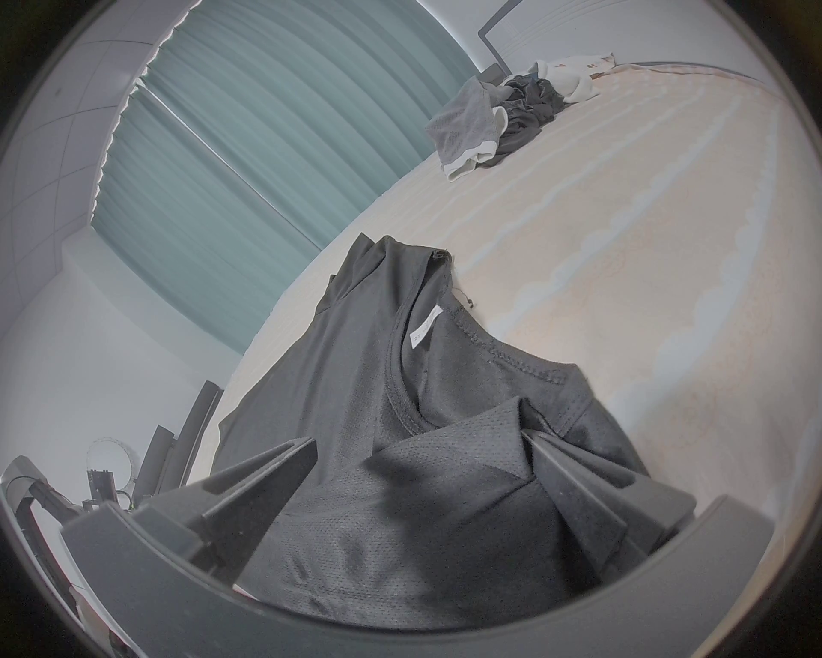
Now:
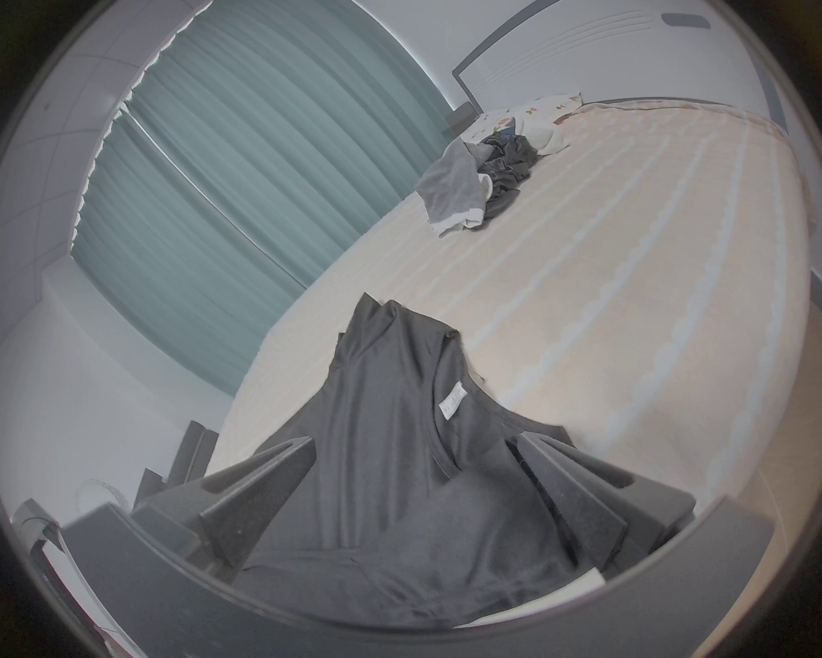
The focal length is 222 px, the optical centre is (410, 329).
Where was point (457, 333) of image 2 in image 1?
[448, 256]
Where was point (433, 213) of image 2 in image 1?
[444, 155]
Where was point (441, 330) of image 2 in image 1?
[429, 253]
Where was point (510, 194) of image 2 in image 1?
[529, 131]
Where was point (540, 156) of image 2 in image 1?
[566, 103]
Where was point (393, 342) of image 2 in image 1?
[380, 277]
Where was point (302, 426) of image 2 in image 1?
[281, 371]
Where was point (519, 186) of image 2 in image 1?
[541, 127]
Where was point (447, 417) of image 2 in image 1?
[415, 345]
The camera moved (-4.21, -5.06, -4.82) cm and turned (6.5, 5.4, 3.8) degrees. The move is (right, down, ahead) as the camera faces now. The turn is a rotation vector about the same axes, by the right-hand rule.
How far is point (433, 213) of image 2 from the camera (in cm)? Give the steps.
Match in image 1: (444, 155)
Lens distortion: too large to triangulate
Depth by eye: about 47.1 cm
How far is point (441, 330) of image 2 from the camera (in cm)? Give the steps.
Match in image 1: (429, 253)
Lens distortion: small
With the camera's turn undone = (429, 253) rotated by (-6.5, -5.4, -3.8) degrees = (404, 280)
Parallax in y = 280 - 330 = -50 px
Pixels from centre = 280 - 329 = -49 px
Depth = (focal length * move down - pixels from centre * move ahead) / parallax = (222 * (-5.06) - (-49) * (-4.82)) / (-50) = (-1123.32 - 236.18) / (-50) = -1359.5 / (-50) = 27.2 cm
